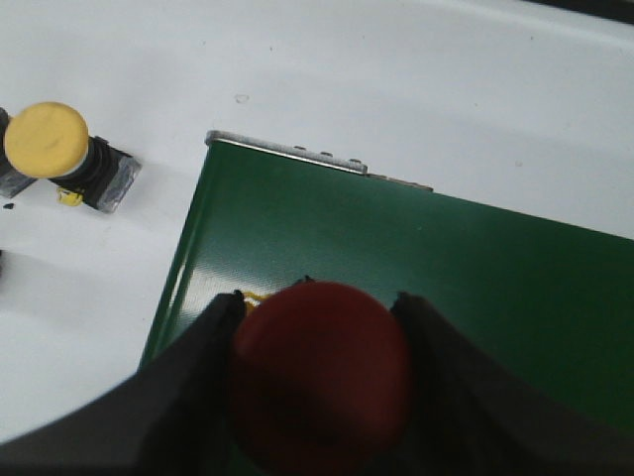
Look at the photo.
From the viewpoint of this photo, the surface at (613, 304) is 22.1 centimetres away.
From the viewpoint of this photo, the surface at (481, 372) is 8.4 centimetres away.
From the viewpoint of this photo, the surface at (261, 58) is 32.1 centimetres away.
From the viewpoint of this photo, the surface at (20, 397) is 27.4 centimetres away.
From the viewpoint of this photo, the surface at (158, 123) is 31.0 centimetres away.
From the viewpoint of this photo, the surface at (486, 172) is 30.6 centimetres away.
